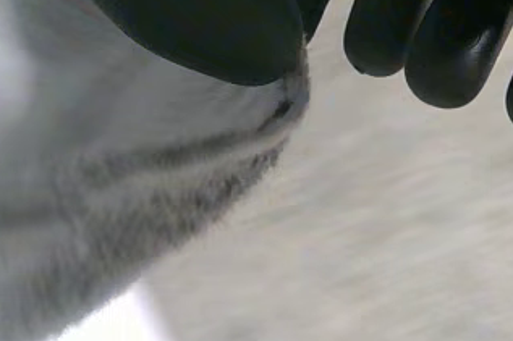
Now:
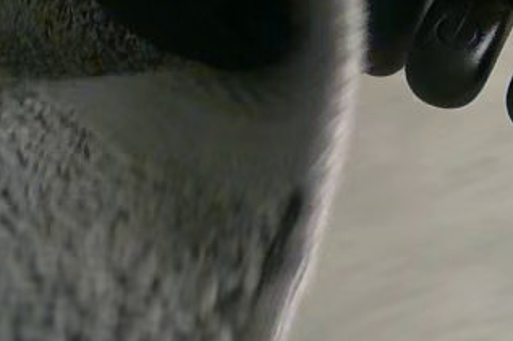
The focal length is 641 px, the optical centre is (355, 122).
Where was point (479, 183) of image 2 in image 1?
out of view
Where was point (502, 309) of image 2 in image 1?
out of view
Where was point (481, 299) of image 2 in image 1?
out of view
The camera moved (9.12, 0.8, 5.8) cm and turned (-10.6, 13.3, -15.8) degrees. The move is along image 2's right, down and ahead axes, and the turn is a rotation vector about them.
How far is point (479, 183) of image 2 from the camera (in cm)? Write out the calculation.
Match in image 1: out of view, so can't triangulate
Estimated depth ≈ 58.9 cm
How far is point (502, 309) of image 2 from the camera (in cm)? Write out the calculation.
Match in image 1: out of view, so can't triangulate
Estimated depth ≈ 59.2 cm
